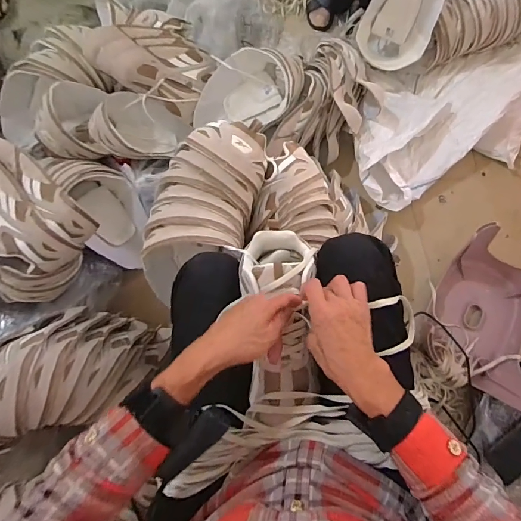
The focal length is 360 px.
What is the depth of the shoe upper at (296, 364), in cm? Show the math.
Opposite edges: (276, 230), (280, 424)
Actual size ≈ 25.8 cm
Size in the image = √((280 - 276)² + (424 - 230)²) = 194 px
Distance = focal length × actual size / size in the image = 360 × 25.8 / 194 = 47.9 cm
